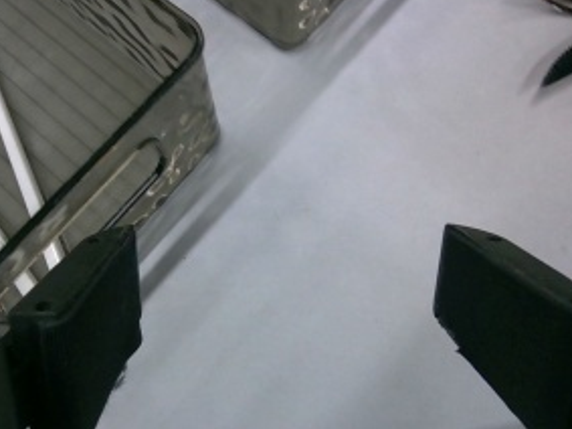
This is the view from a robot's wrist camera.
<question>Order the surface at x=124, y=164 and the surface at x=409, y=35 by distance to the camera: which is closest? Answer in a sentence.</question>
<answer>Out of the surface at x=124, y=164 and the surface at x=409, y=35, closest to the camera is the surface at x=124, y=164.</answer>
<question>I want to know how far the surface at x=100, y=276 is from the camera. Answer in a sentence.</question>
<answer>The camera is separated from the surface at x=100, y=276 by 76 millimetres.</answer>
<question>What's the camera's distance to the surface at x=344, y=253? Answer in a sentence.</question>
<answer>The distance from the camera to the surface at x=344, y=253 comes out to 201 millimetres.</answer>
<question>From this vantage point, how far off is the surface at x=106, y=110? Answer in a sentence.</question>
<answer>The picture puts the surface at x=106, y=110 at a depth of 212 millimetres.</answer>
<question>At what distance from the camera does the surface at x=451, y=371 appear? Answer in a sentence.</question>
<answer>The picture puts the surface at x=451, y=371 at a depth of 191 millimetres.</answer>
